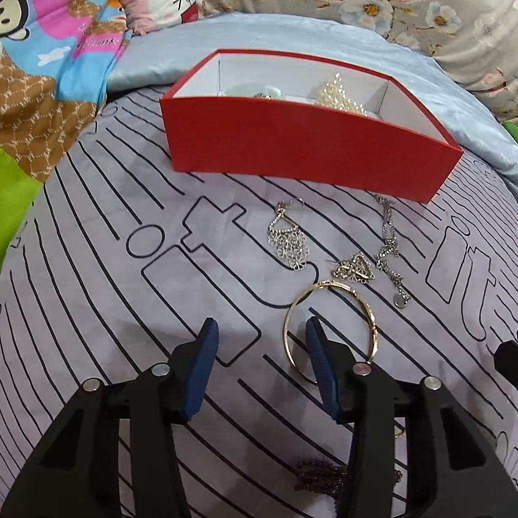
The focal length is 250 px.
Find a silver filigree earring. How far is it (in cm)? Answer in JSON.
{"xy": [290, 241], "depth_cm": 15.3}
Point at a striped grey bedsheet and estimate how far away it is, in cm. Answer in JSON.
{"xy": [102, 279], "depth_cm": 12.8}
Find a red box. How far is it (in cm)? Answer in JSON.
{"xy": [301, 148], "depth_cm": 15.6}
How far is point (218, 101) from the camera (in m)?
0.127
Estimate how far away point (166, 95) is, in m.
0.131
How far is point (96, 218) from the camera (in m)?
0.149
